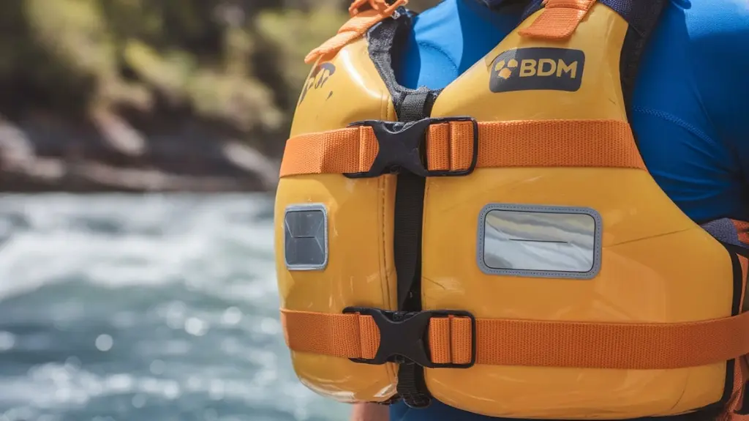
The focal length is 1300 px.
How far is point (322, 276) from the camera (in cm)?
106.7
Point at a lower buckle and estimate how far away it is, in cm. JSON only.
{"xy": [409, 335], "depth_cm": 101.8}
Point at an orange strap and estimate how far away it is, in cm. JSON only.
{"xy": [490, 147], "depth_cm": 99.3}
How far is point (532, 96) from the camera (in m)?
0.983
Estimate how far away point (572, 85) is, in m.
0.974
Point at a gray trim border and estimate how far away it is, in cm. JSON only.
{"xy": [540, 211], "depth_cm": 96.5}
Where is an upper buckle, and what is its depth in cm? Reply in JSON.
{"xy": [408, 147], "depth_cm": 101.7}
